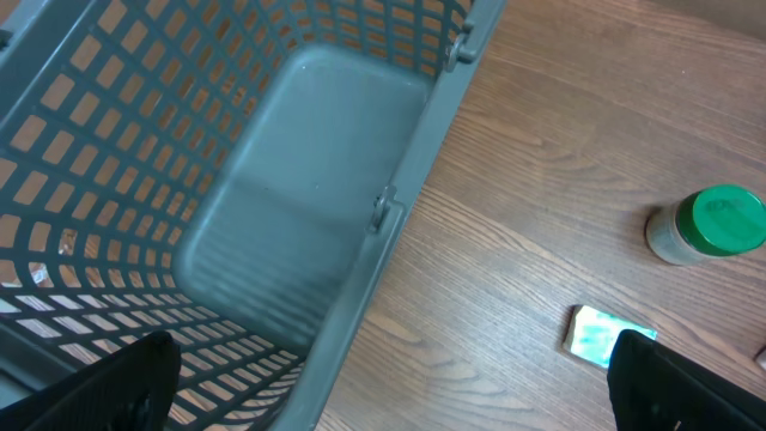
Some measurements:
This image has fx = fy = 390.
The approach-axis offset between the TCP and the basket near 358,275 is 8 cm.
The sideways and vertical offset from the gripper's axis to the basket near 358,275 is 1 cm left and 3 cm down.
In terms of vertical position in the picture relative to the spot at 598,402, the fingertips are further up.
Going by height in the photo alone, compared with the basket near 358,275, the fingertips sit lower.
